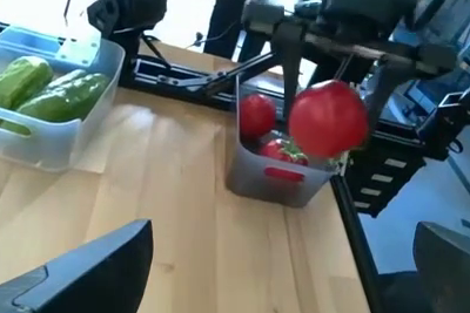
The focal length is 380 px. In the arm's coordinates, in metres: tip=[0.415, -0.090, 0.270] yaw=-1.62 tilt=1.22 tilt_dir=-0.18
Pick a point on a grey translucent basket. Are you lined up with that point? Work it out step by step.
Grey translucent basket: pixel (275, 175)
Spot straight below the gripper: below the picture
Offset right in the picture ≈ 0.096 m
Offset up in the picture ≈ 0.288 m
Picture right, in the arm's axes = (cos(yaw), sin(yaw)) = (cos(-1.62), sin(-1.62)) = (-0.049, -0.999)
Picture up, in the arm's axes = (-sin(yaw), cos(yaw)) = (0.999, -0.049)
Move = offset right × picture right + offset up × picture up = 0.096 × (-0.049, -0.999) + 0.288 × (0.999, -0.049) = (0.283, -0.110) m
Target = tip + move = (0.415, -0.090) + (0.283, -0.110) = (0.698, -0.200) m
Distance to move = √(0.283² + (-0.110)²) = 0.304 m
Lined up (within 0.02 m)? 0.304 ≥ 0.02, so no
